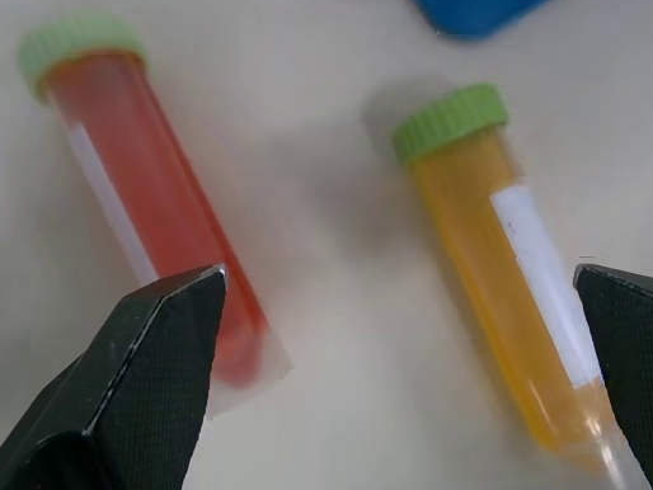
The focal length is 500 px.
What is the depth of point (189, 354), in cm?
8.1
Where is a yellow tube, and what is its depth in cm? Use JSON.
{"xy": [510, 312], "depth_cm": 14.3}
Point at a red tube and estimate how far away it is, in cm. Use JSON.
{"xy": [153, 239], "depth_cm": 14.2}
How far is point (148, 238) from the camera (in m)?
0.142
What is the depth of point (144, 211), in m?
0.143
